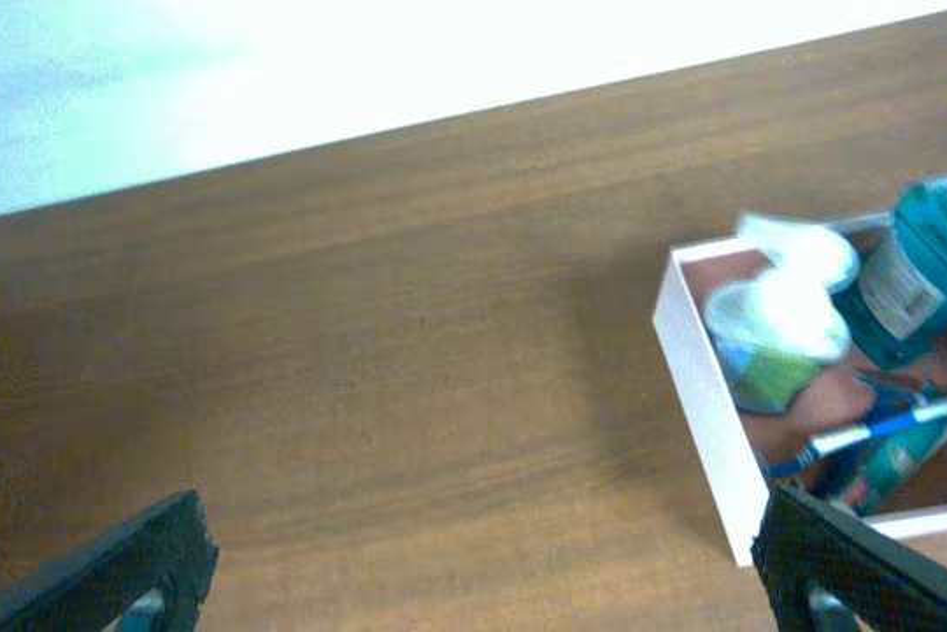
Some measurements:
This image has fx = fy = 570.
Operator: Find the depth of the bottle seen at (x=940, y=265).
(A) 950 mm
(B) 565 mm
(C) 336 mm
(D) 200 mm
Robot: C
Operator: how much to nudge the hand left or right for the bottle seen at (x=940, y=265)
(A) 271 mm left
(B) 271 mm right
Robot: B
